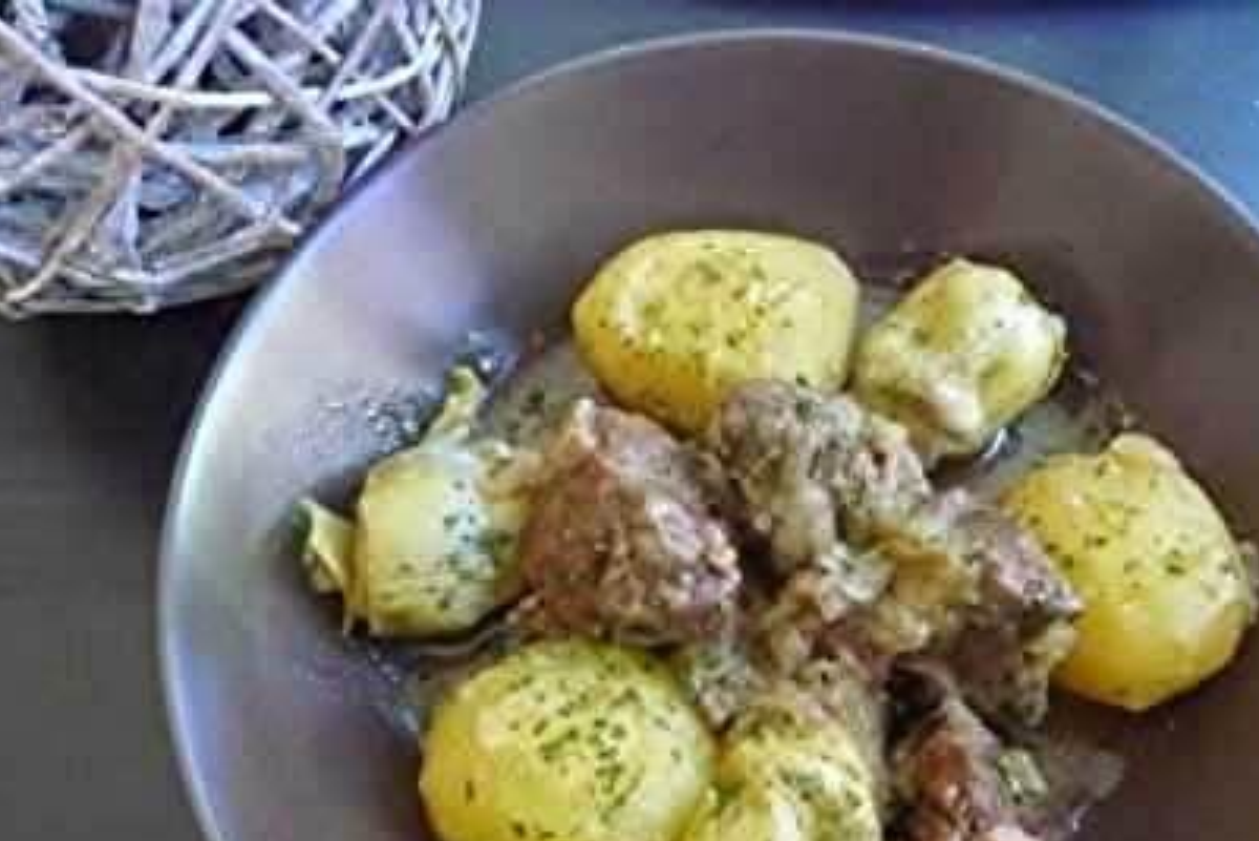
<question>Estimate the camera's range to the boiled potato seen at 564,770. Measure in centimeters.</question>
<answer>56.1</answer>
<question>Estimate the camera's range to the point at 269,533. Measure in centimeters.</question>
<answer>60.7</answer>
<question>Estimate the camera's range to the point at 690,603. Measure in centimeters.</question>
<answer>57.8</answer>
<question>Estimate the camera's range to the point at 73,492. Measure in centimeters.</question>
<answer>65.5</answer>
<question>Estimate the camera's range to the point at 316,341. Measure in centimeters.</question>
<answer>62.4</answer>
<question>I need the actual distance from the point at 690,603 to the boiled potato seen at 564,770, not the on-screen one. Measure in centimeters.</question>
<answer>4.3</answer>
